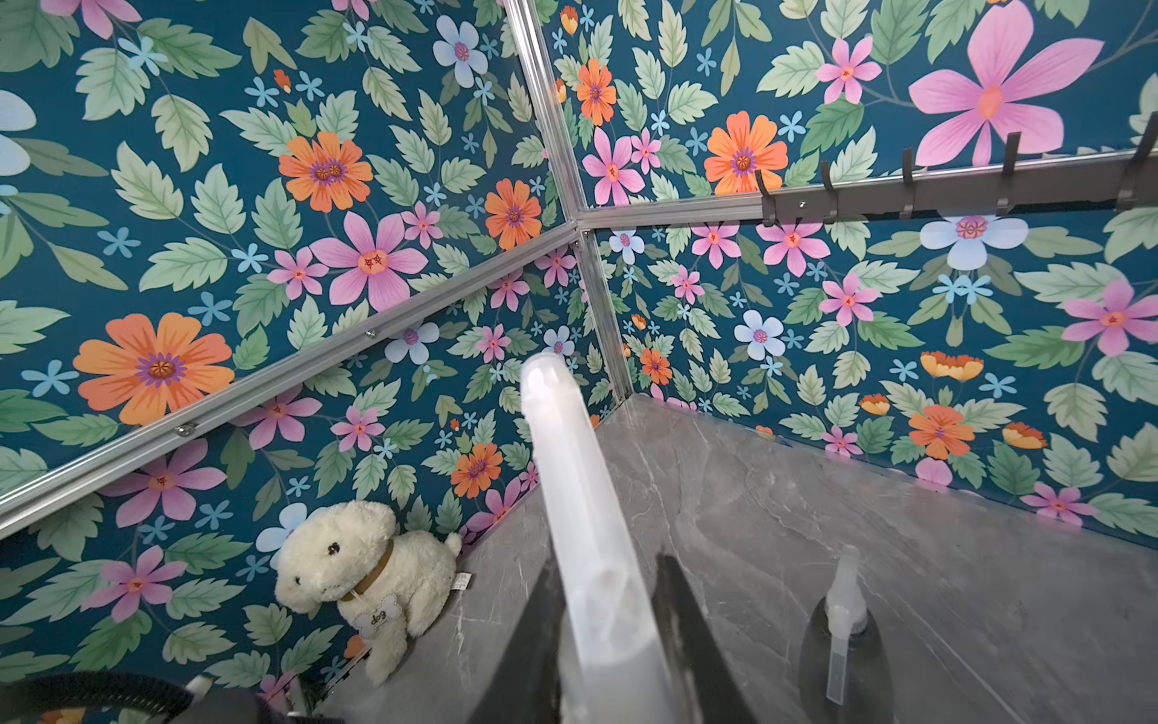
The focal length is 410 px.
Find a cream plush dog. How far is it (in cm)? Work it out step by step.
Pixel: (388, 577)
Edge pixels: (307, 520), (432, 622)
Size in the image = √((432 - 307)² + (622 - 520)²) = 161 px
Actual size ≈ 22.1 cm
Distance from the camera = focal length · actual size / size in the image = 410 · 22.1 / 161 = 56.3 cm
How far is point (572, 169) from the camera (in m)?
0.769
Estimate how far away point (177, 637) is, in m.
0.492
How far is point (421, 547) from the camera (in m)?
0.609
